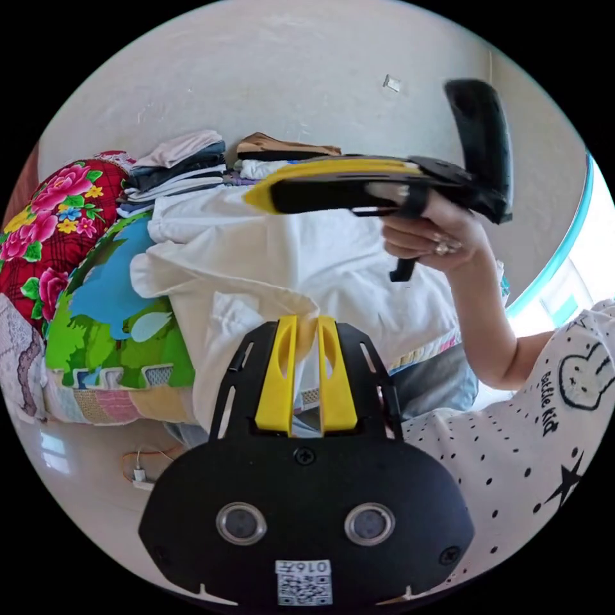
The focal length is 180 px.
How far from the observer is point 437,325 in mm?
313

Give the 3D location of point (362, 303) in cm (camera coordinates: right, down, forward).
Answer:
(9.0, -1.7, 29.7)

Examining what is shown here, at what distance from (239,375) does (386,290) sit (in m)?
0.321

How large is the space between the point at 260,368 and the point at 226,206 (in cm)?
51.9

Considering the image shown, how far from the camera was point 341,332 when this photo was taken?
0.104m

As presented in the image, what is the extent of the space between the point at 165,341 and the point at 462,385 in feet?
2.495

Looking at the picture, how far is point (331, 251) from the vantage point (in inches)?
13.86

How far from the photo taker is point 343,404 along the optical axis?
0.219 ft

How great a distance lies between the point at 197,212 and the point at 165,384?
1.551 feet

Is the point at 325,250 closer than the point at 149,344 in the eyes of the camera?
No

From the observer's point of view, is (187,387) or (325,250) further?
(325,250)

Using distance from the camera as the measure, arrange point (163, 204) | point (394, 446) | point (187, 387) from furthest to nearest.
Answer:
point (163, 204) > point (187, 387) > point (394, 446)

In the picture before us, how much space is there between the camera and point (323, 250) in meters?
0.344

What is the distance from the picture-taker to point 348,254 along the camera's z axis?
37.2cm

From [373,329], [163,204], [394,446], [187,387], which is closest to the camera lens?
[394,446]

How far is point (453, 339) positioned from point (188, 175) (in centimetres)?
100.7

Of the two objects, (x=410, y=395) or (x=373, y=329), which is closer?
(x=373, y=329)

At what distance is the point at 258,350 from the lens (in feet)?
0.296

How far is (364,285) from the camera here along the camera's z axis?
328 mm

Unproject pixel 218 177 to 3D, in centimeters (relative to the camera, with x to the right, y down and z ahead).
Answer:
(-33.4, -50.1, 50.0)

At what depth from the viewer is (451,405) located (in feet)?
1.344

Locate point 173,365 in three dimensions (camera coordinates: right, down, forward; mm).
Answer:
(-192, 73, 205)

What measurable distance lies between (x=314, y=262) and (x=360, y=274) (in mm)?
96
